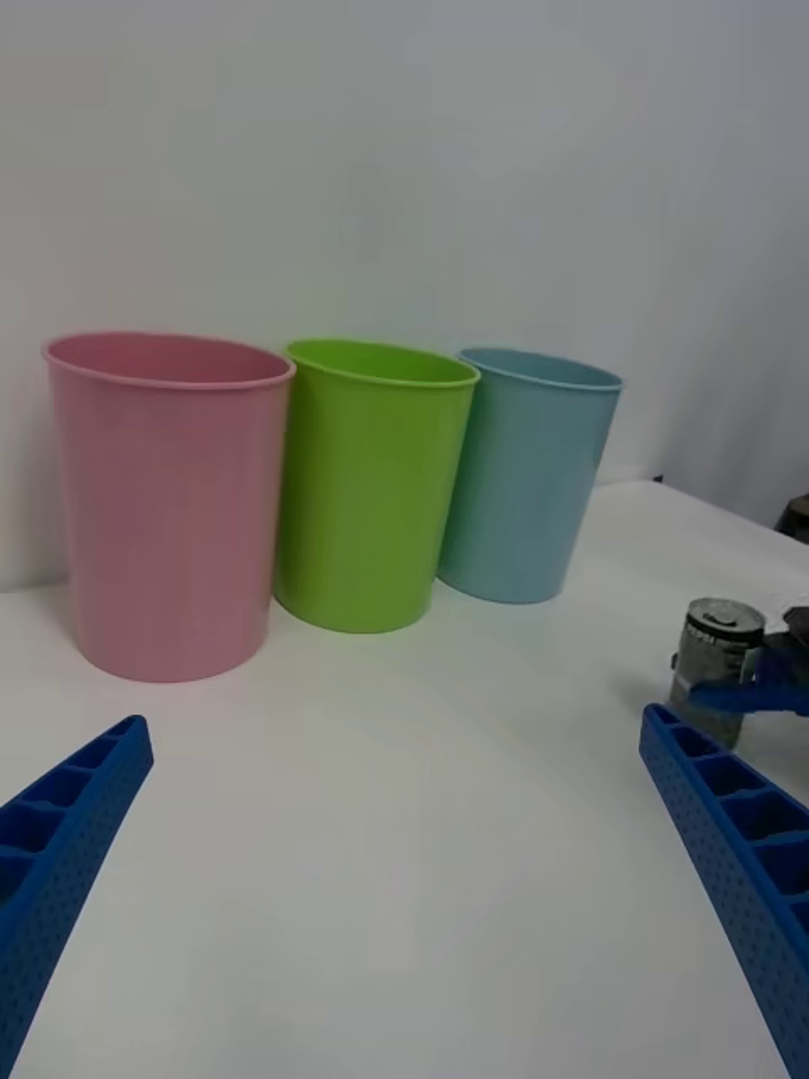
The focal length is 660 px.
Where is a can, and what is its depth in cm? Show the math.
Pixel: (723, 643)
Edge pixels: (672, 660), (751, 679)
Size in the image = √((751 - 672)² + (679 - 660)²) = 81 px
Real size ≈ 5.2 cm
Depth = focal length × real size / size in the image = 660 × 5.2 / 81 = 42.4 cm
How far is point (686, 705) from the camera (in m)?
0.445
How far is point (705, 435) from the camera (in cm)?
109.7
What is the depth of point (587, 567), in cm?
72.0
